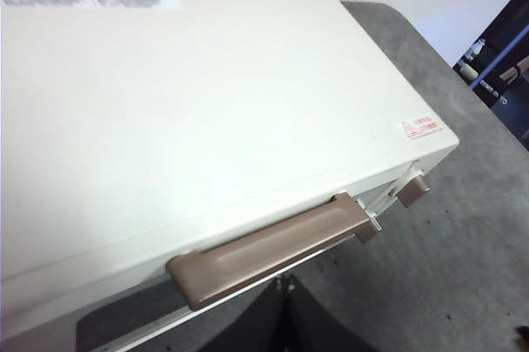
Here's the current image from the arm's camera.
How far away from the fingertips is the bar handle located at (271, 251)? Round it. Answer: 10 centimeters
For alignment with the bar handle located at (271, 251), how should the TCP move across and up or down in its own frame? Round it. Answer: 1 centimeter left, 3 centimeters down
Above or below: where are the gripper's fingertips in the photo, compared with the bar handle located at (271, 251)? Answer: below
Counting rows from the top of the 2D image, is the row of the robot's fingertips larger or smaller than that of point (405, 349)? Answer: smaller
